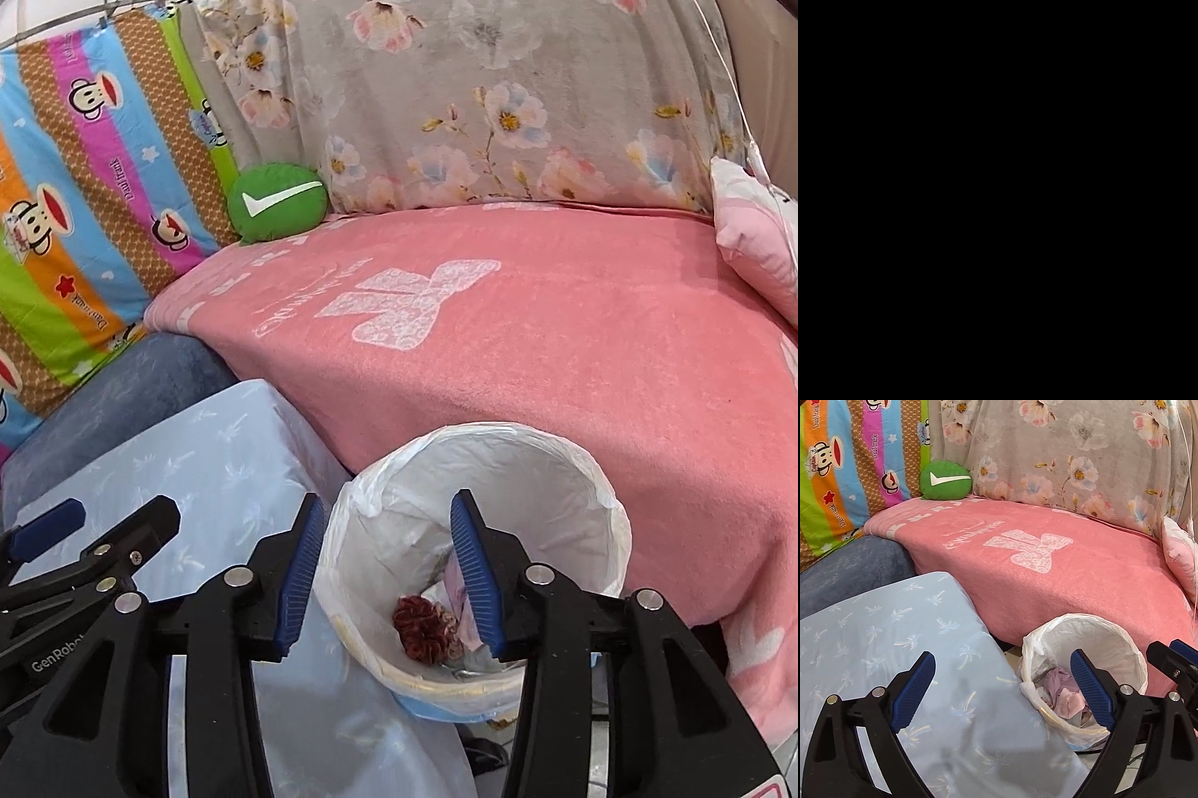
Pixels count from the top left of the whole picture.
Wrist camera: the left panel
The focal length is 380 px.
The light blue pillow at pixel (x=213, y=467) — depth? A rough figure will do. 43cm.
Of the two, the blue-grey cushion at pixel (x=140, y=380) and the spot at pixel (x=481, y=504), which is closest to the camera? The spot at pixel (x=481, y=504).
what depth is the grey floral cover at pixel (x=446, y=92) at
A rough figure will do. 69cm.
